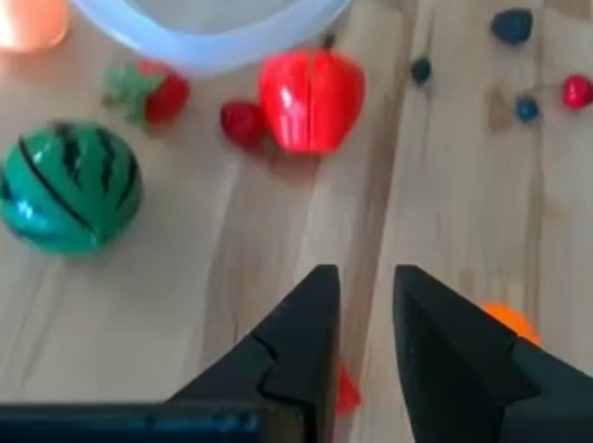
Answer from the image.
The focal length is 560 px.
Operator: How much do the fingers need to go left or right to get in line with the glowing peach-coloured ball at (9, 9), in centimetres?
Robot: left 16.9
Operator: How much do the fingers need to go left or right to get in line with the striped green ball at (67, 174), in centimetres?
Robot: left 11.8
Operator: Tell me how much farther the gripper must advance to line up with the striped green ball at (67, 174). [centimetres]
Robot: 12.3
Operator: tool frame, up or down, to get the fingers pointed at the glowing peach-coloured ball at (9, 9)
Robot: up
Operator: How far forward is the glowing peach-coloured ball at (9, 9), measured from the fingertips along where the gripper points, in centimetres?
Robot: 19.4
